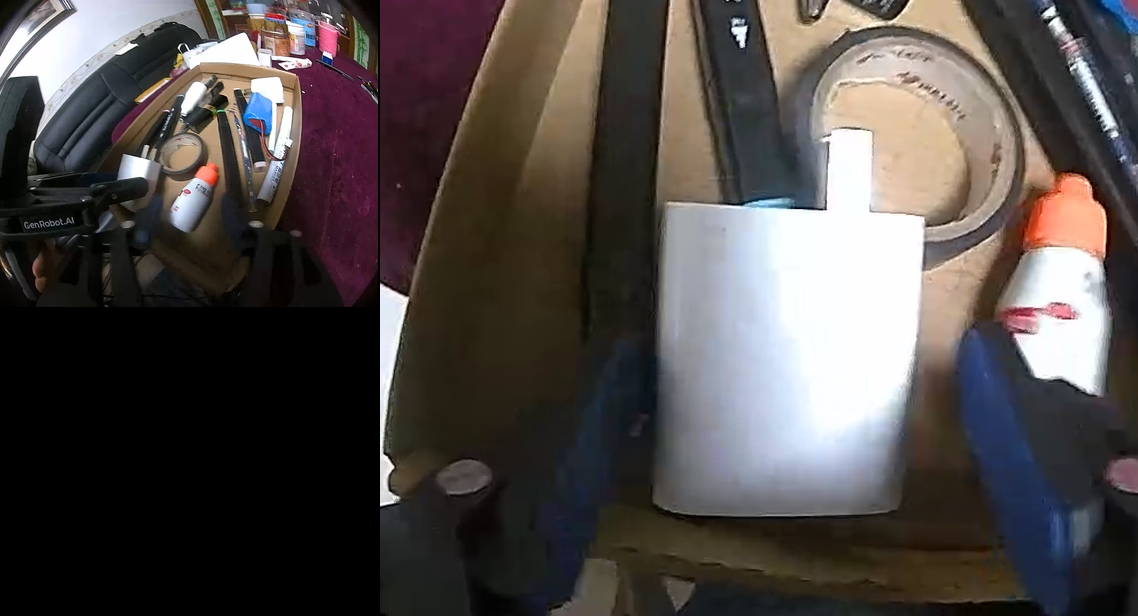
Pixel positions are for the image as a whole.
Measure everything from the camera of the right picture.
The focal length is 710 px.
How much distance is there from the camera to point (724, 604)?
0.313 m

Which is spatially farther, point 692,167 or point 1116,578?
point 692,167

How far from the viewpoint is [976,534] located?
0.518 feet

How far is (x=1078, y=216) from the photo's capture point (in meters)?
0.154

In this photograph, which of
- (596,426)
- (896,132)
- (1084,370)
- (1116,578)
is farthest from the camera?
(896,132)

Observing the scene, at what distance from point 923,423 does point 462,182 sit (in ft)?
0.363

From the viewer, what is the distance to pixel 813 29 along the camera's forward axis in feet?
0.562

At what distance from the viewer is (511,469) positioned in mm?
85

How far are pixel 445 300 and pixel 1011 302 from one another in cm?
11.7

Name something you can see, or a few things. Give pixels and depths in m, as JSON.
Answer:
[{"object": "cardboard tray", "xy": [512, 136], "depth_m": 0.137}, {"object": "white cup", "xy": [788, 361], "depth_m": 0.116}, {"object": "white stick", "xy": [851, 174], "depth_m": 0.122}]

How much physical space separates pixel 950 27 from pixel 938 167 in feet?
0.148

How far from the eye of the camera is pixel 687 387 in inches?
4.59

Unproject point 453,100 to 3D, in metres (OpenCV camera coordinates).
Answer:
(-0.077, -0.048, 0.158)

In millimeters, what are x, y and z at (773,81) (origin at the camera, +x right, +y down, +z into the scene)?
(3, -50, 153)

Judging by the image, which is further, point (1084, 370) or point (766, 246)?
point (1084, 370)

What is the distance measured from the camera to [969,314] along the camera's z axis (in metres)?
0.167

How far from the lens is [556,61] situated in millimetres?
151

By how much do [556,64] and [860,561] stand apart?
0.126 m
